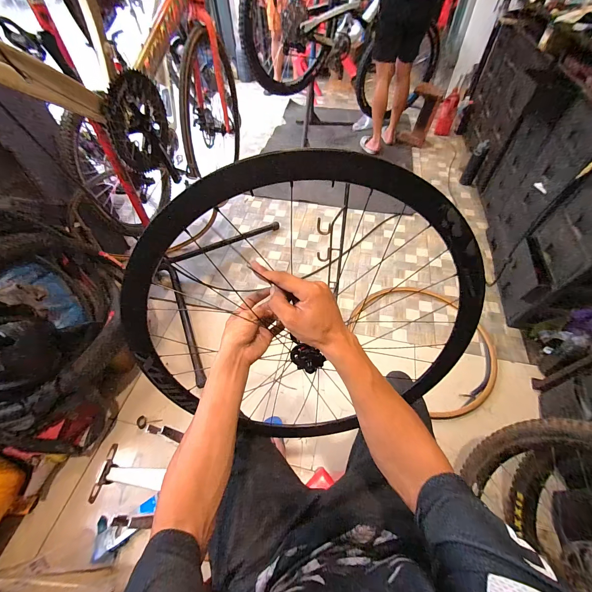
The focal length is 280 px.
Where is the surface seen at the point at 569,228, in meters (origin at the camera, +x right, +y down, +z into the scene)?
(1.108, -0.272, 1.114)

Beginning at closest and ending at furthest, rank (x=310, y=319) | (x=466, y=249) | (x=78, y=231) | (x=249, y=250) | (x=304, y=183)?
(x=310, y=319) → (x=466, y=249) → (x=78, y=231) → (x=249, y=250) → (x=304, y=183)

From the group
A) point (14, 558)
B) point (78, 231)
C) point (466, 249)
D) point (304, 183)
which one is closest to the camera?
point (466, 249)

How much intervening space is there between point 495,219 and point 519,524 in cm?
151.0

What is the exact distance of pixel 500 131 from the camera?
180.8 cm

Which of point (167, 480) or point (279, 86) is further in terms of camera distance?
point (279, 86)

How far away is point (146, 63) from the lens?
30.54 inches

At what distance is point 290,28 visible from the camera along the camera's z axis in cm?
153.4

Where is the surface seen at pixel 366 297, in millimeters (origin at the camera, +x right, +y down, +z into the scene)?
(366, 10, 1426)

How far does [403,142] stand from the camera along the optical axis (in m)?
2.40

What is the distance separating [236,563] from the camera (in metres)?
0.46

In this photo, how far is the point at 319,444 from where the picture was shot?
105.3cm

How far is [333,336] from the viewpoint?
365 mm

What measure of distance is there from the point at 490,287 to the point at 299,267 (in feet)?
3.33

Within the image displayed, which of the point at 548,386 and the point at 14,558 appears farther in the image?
the point at 548,386

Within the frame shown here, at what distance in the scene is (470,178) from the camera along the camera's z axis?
202.4 centimetres

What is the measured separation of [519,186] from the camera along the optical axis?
147.5 cm

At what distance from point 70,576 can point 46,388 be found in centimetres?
50.7

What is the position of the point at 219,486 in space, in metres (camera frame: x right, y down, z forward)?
(-0.104, 0.261, 0.381)

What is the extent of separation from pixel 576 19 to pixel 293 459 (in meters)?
2.33

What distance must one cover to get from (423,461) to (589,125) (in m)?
1.55

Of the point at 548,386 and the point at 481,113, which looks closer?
the point at 548,386

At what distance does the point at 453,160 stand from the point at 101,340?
8.757 feet
